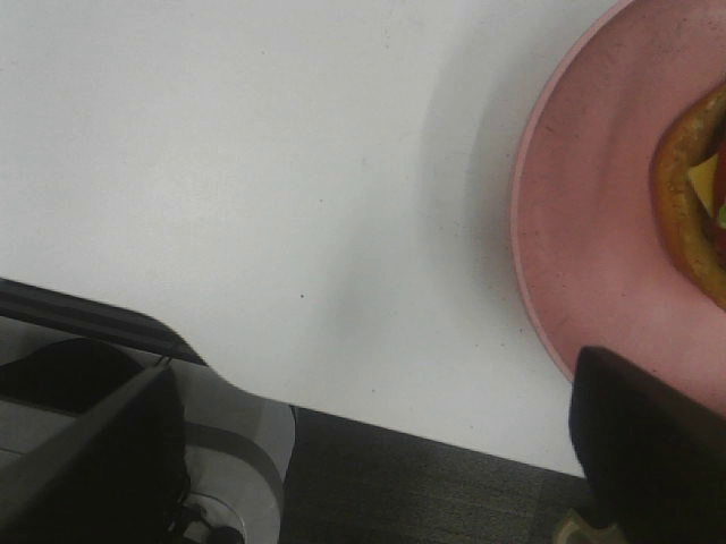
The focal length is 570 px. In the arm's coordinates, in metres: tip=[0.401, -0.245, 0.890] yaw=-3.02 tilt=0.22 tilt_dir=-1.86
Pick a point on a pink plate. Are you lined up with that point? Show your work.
Pink plate: at (601, 283)
Where the gripper would land: (330, 271)
Error right in the picture ≈ 0.123 m
Error up in the picture ≈ -0.005 m
Picture right, in the arm's axes = (cos(yaw), sin(yaw)) = (cos(-3.02), sin(-3.02)) = (-0.993, -0.121)
Picture up, in the arm's axes = (-sin(yaw), cos(yaw)) = (0.121, -0.993)
Move = error right × picture right + error up × picture up = 0.123 × (-0.993, -0.121) + (-0.005) × (0.121, -0.993) = (-0.123, -0.010) m
Target = tip + move = (0.401, -0.245) + (-0.123, -0.010) = (0.278, -0.255) m
Length of the move = √((-0.123)² + (-0.010)²) = 0.123 m
Lined up (within 0.02 m)? 0.123 ≥ 0.02, so no
